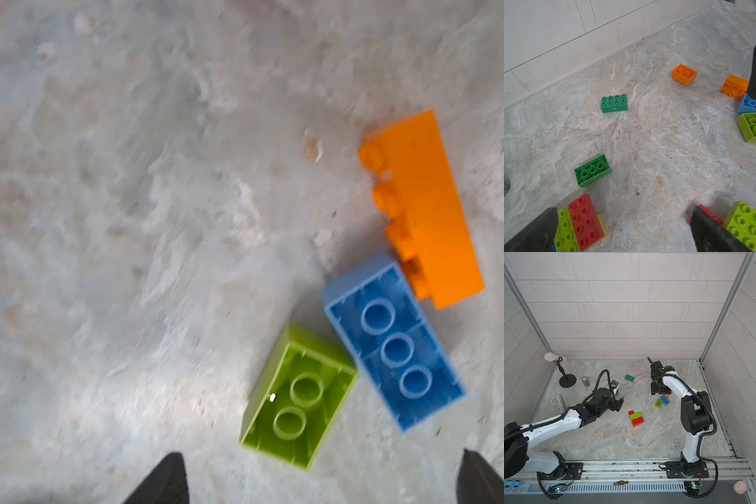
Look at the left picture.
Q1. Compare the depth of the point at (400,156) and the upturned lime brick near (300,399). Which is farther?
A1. Looks like the upturned lime brick near (300,399).

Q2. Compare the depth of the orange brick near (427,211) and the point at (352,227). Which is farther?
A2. Looks like the point at (352,227).

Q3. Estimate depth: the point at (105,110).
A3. The depth is 0.169 m.

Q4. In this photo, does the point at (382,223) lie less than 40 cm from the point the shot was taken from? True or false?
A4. true

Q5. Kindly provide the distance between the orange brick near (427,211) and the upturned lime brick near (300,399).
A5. It comes to 0.088 m.

